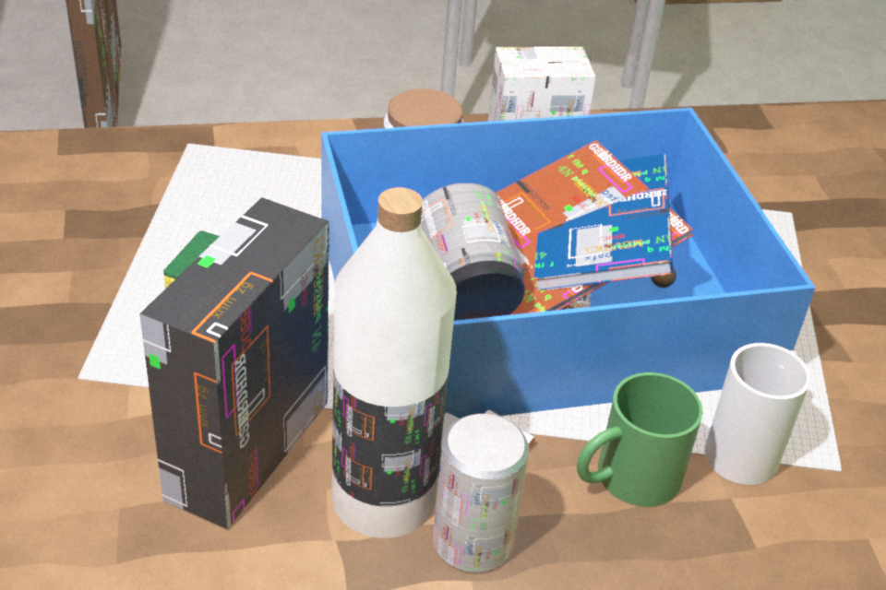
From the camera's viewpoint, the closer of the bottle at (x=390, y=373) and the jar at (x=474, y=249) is the bottle.
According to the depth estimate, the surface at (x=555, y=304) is 113.4 centimetres from the camera.
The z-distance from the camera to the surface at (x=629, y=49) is 277.1 centimetres.
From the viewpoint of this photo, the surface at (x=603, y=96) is 279.8 centimetres away.
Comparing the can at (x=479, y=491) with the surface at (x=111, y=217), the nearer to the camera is the can at (x=479, y=491).
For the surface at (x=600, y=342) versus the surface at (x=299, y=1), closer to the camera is the surface at (x=600, y=342).
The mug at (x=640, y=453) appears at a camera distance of 100.4 centimetres.
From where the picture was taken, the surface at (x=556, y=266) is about 114.6 centimetres away.
